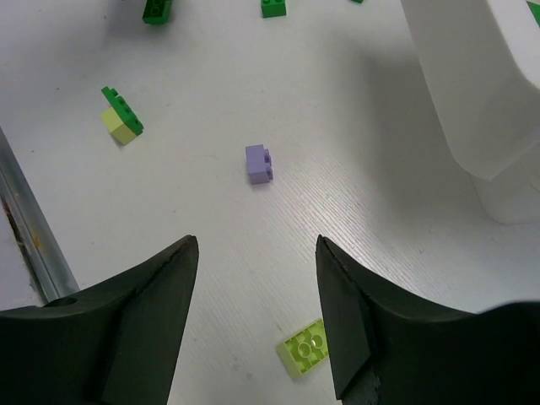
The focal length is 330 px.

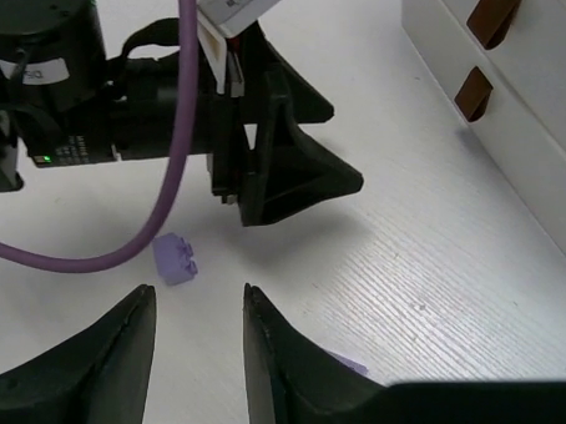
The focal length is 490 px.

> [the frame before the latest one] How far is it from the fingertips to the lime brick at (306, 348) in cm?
Around 18.3 cm.
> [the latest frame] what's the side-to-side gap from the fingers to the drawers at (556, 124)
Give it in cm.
18.4 cm right.
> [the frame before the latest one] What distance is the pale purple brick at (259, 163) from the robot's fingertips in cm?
Around 20.4 cm.
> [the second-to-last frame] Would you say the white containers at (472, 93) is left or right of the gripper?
Right.
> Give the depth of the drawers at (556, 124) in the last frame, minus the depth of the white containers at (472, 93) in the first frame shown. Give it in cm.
9.5 cm.
